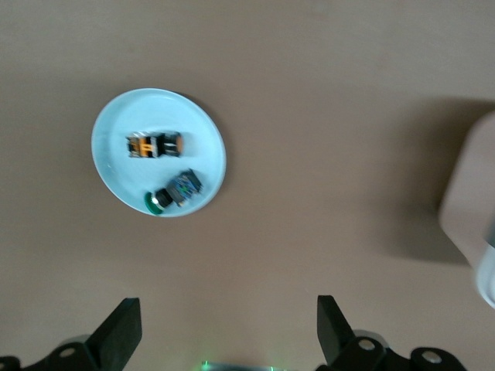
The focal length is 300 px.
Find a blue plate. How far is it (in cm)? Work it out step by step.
Pixel: (141, 110)
Opposite edges: (96, 121), (221, 183)
Apparent size = √((221 − 96)² + (183 − 121)²) = 140 px
Physical size ≈ 18.9 cm
Distance from the camera = focal length × physical size ÷ apparent size = 300 × 18.9 ÷ 140 = 40.5 cm
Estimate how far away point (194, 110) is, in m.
0.401
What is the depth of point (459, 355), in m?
0.565
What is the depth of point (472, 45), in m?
0.366
